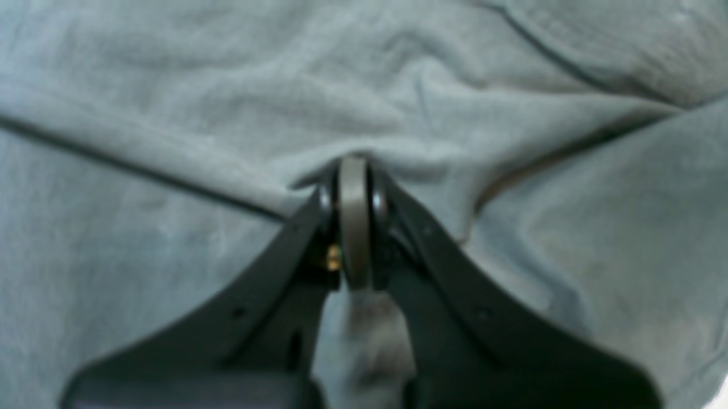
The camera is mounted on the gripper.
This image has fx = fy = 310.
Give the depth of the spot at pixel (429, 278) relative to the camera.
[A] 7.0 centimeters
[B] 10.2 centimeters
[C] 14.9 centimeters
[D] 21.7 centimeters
A
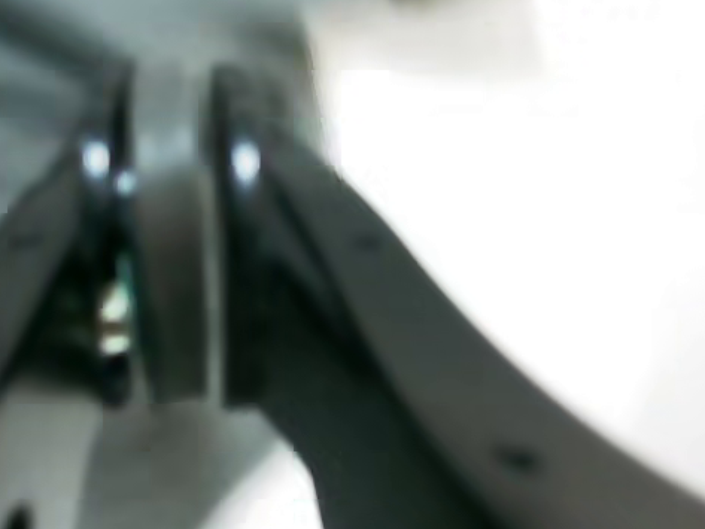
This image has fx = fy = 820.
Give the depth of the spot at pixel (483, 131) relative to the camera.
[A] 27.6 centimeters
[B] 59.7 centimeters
A
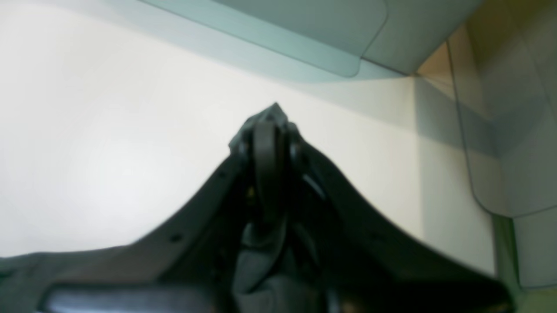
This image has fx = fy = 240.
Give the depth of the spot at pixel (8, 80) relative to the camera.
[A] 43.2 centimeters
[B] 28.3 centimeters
B
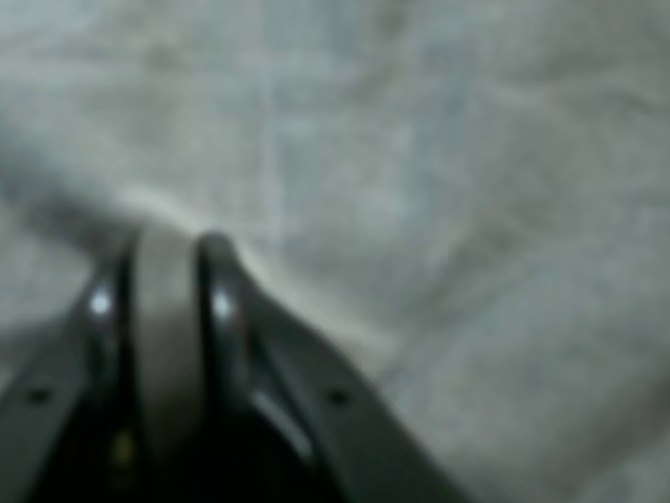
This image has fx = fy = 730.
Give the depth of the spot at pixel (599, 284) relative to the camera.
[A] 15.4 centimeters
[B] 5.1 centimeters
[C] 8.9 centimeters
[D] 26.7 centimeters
A
